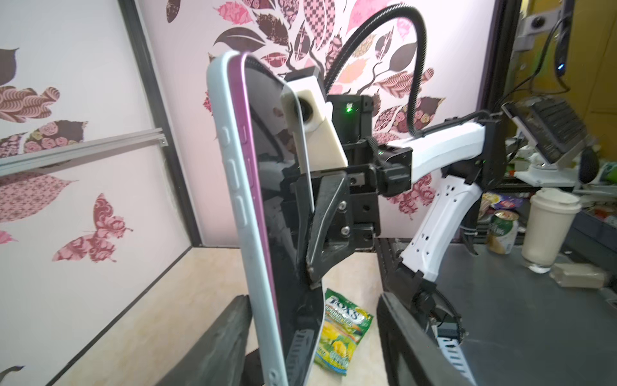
**Need depth of the spot at pixel (342, 188) from the camera.**
About 16.9 centimetres

**Which of the spot at pixel (520, 60) or the spot at pixel (302, 356) is the shorter distance from the camera?**
The spot at pixel (302, 356)

**What's the distance to the spot at pixel (305, 245) from the camera position?**
About 13.2 centimetres

**depth of the spot at pixel (127, 239)**
About 67.0 centimetres

**How far away does the spot at pixel (362, 72) sit from the point where this was shot?**
About 62.9 centimetres

